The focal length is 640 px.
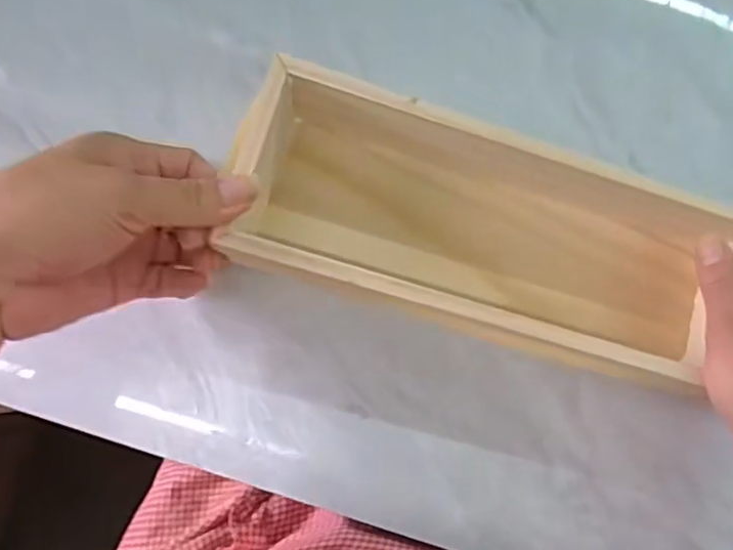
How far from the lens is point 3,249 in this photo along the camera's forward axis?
262 millimetres

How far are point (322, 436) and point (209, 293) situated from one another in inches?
4.03

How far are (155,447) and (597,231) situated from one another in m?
0.281

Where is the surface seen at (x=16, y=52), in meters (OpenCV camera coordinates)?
(-0.189, -0.120, 0.390)

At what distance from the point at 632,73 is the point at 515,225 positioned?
5.00 inches

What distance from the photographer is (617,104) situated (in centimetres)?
39.8

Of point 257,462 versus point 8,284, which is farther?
point 257,462

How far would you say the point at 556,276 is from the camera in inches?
15.41

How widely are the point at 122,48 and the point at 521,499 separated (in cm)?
34.5

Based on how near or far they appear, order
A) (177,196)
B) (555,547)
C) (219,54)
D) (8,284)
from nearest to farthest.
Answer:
(8,284), (177,196), (555,547), (219,54)

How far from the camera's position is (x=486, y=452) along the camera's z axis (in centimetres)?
36.7

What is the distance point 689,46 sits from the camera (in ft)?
1.337

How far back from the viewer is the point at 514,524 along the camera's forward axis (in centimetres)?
36.0

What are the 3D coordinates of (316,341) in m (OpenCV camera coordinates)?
(-0.027, 0.039, 0.373)

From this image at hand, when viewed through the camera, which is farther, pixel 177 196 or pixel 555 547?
pixel 555 547

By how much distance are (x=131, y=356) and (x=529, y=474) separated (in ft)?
0.765

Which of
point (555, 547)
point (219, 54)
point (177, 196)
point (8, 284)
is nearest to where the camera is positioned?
point (8, 284)

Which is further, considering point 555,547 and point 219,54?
point 219,54

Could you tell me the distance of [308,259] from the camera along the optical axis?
32.1 centimetres

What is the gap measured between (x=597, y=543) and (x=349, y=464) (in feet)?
0.503

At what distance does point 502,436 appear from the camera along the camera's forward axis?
36.8cm

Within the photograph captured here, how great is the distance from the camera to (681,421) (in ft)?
1.224

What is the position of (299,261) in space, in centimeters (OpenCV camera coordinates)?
(-3.1, -0.6, 32.1)
